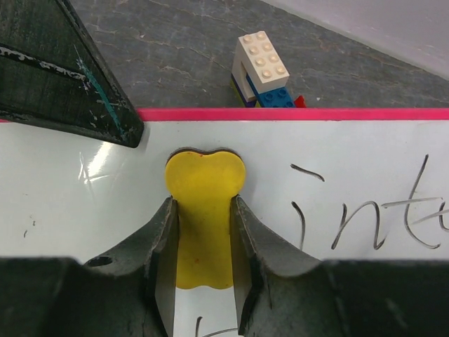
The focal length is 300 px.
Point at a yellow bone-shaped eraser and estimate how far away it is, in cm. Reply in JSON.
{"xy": [205, 175], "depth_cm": 13.9}
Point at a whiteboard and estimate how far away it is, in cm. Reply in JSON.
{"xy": [27, 191], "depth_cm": 15.8}
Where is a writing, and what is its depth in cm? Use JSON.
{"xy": [405, 203], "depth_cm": 15.5}
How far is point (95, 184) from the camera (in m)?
0.156
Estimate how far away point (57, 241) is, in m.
0.167
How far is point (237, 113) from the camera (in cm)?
14.5
